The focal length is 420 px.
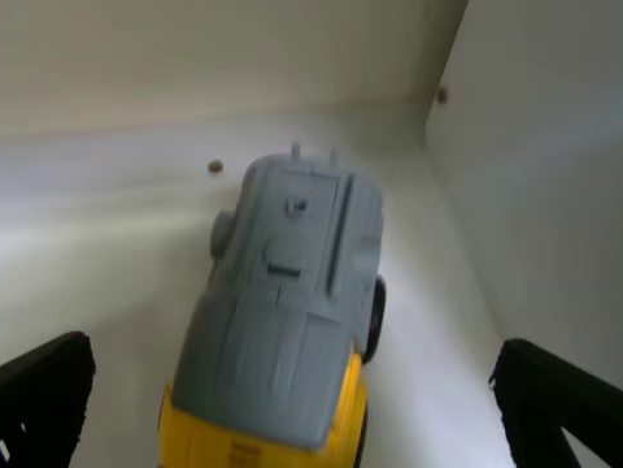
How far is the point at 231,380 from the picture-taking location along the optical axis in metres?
0.090

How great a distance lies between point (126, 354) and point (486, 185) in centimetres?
15.4

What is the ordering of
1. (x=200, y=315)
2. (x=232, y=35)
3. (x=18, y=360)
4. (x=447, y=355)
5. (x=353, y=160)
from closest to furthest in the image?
(x=18, y=360), (x=200, y=315), (x=447, y=355), (x=232, y=35), (x=353, y=160)

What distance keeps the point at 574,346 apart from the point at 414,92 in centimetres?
14.8

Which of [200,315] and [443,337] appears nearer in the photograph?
[200,315]

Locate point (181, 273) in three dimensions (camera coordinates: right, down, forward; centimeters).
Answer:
(-5.6, 1.7, 17.5)

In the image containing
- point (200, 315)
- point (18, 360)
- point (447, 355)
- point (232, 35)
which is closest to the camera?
point (18, 360)

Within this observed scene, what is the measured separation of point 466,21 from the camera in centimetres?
17.2

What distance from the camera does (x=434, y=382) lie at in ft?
0.513

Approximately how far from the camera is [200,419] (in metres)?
0.089

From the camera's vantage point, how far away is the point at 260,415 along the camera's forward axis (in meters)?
0.088

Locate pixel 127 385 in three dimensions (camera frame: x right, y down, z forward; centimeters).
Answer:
(-6.8, 5.6, 14.9)

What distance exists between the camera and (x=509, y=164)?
156mm

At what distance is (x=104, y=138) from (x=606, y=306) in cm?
22.3

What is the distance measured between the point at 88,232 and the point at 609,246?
19.1 cm

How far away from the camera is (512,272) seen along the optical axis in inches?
6.35

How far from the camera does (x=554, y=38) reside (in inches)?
5.04

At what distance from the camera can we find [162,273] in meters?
0.174

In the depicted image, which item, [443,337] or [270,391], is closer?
[270,391]

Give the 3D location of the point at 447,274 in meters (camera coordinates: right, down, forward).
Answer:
(0.055, 0.017, 0.180)

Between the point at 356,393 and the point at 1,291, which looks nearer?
the point at 356,393

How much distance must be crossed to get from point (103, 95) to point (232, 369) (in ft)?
0.563

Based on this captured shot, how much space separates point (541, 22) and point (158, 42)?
14.8cm
